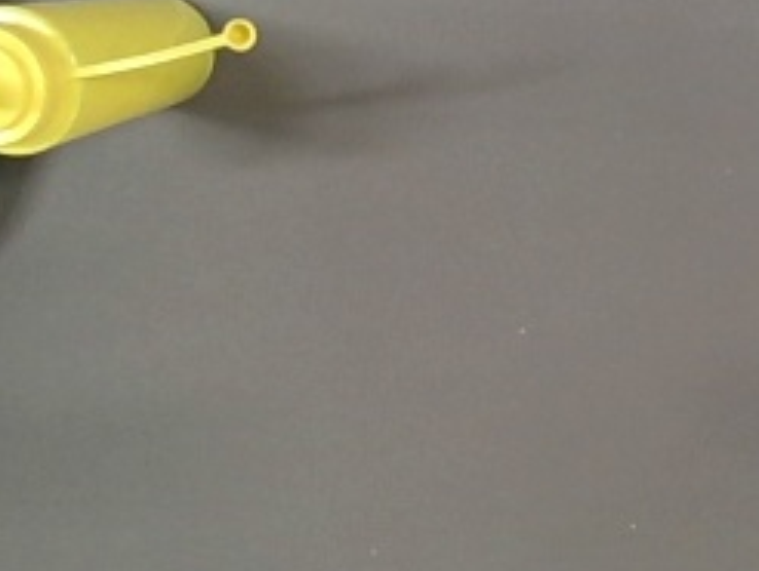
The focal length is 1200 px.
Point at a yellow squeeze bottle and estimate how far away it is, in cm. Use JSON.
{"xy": [35, 75], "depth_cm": 37.1}
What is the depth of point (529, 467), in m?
0.54
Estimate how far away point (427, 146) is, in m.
0.51
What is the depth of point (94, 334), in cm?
54.0
